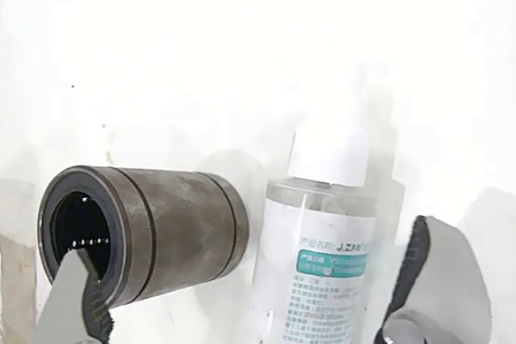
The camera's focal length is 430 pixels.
Q1. Edge to edge, how wide is the dark metal cylinder?
A) 0.022 m
B) 0.047 m
C) 0.032 m
D) 0.015 m
A1. B)

Q2. How far off is the dark metal cylinder from whoever took this picture?
A) 0.147 m
B) 0.289 m
A2. A)

Q3. How long does the dark metal cylinder measure from end to end?
A) 0.080 m
B) 0.041 m
C) 0.029 m
D) 0.057 m
A3. A)

